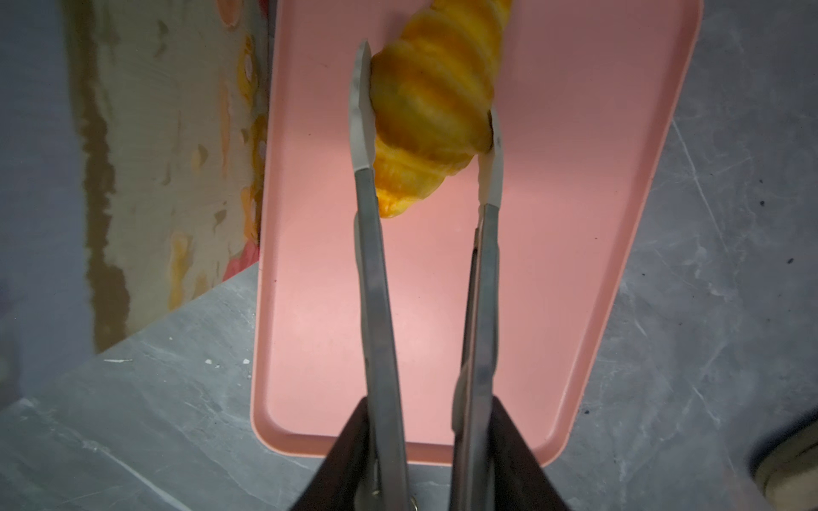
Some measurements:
How far must the arm move sideways so the gripper is aligned with the glossy croissant in metres? Format: JSON Count right as positive.
Answer: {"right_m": 0.004}
Where is the pink tray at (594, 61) left-right relative to the gripper fingers, and how far in metres? Format: JSON Count right as positive.
Answer: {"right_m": 0.119}
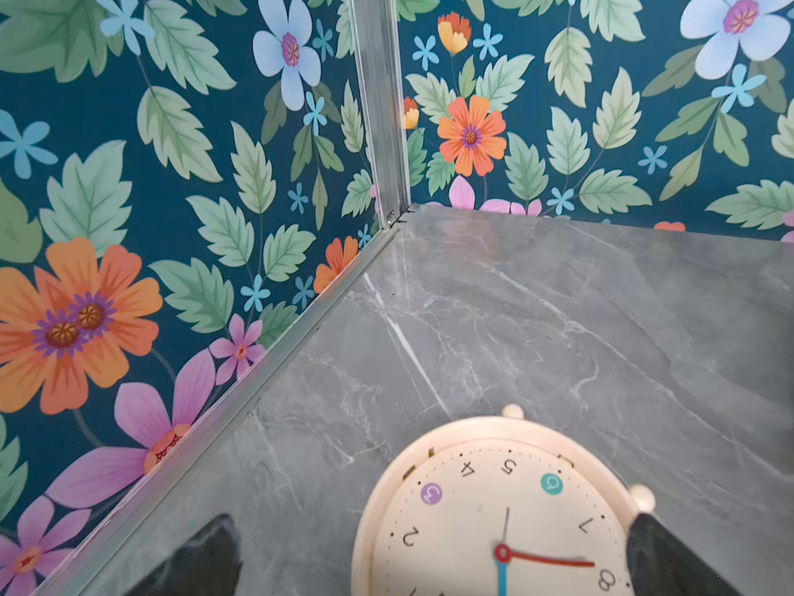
How far must the arm move sideways so the gripper is aligned with the cream alarm clock in metres? Format: JSON Positive means right.
Answer: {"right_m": 0.024}
